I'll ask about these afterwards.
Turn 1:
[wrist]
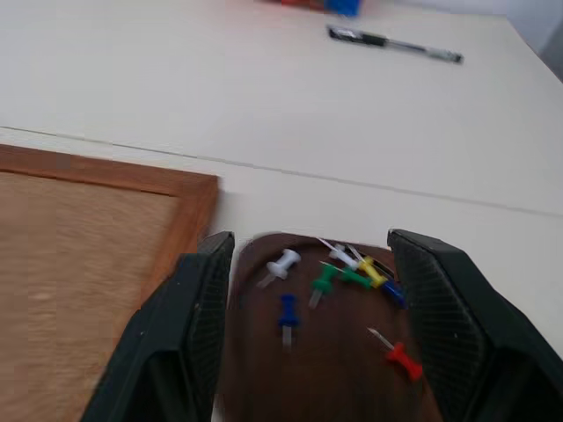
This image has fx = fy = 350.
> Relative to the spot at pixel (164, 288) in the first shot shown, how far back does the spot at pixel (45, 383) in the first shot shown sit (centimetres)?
4.9 cm
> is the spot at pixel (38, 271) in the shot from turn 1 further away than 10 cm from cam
Yes
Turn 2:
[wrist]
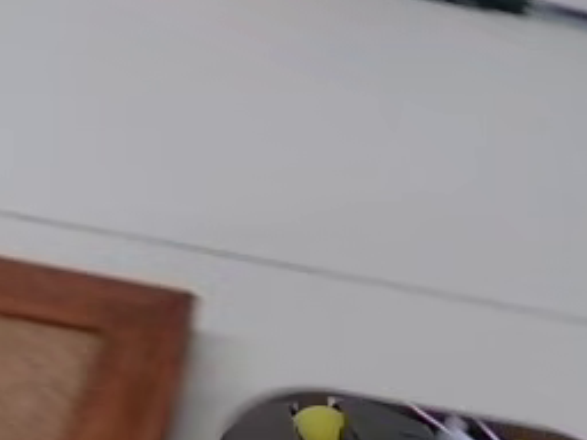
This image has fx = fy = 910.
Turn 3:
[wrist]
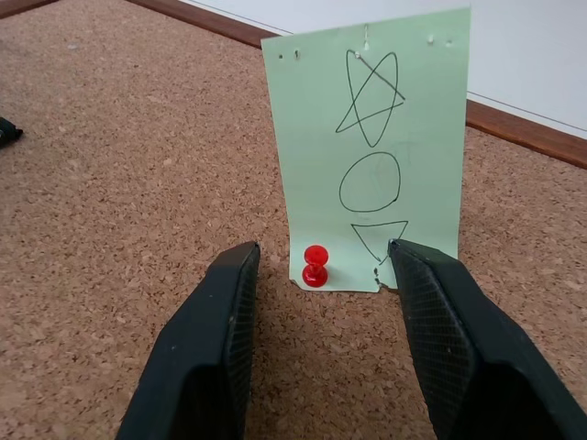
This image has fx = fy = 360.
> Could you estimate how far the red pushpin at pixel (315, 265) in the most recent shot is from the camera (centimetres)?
10.0 cm
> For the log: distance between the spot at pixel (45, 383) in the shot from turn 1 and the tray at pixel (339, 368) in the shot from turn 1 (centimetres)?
10.8 cm
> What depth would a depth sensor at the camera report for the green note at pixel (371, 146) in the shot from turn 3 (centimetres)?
9.7 cm
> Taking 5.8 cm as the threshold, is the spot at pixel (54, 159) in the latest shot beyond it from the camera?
Yes
